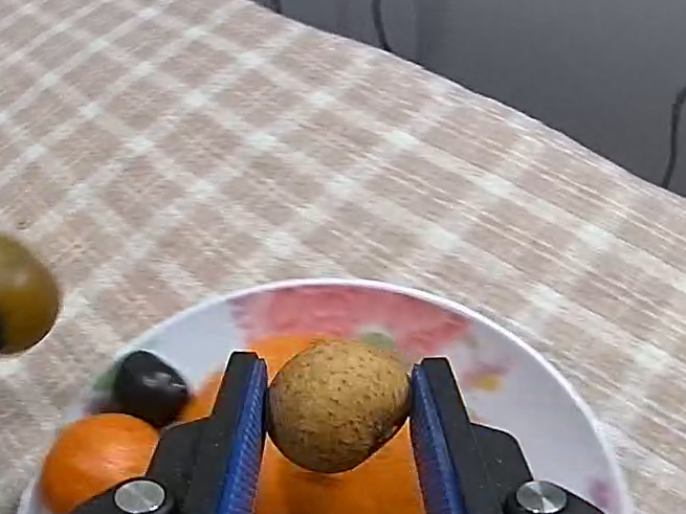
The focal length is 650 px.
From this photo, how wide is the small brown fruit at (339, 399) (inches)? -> 1.1 inches
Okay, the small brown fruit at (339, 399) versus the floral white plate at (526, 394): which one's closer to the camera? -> the small brown fruit
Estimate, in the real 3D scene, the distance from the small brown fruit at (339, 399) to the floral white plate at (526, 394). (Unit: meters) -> 0.095 meters
